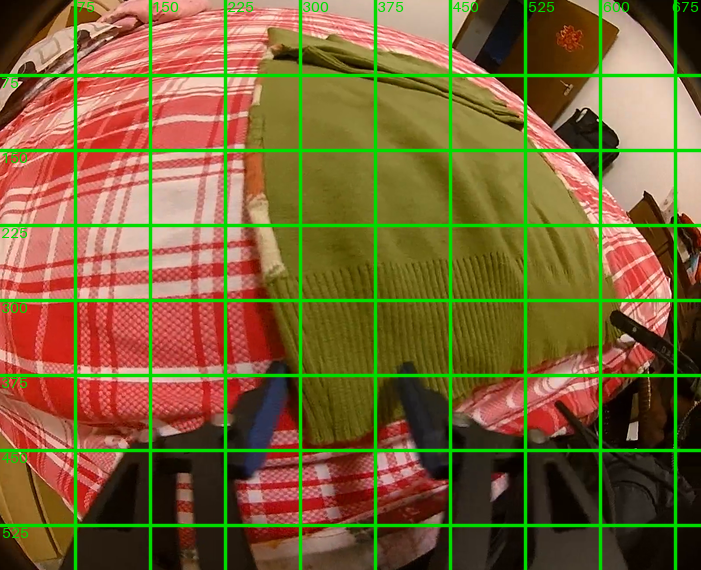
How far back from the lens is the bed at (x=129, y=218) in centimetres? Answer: 10.2cm.
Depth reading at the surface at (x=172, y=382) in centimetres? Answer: 9.2cm.
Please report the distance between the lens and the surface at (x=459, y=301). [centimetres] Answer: 13.7cm.
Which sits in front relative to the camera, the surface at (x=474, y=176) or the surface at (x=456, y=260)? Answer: The surface at (x=456, y=260).
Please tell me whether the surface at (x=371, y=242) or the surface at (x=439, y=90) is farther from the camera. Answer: The surface at (x=439, y=90).
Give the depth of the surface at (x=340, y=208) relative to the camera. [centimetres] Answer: 13.0cm.
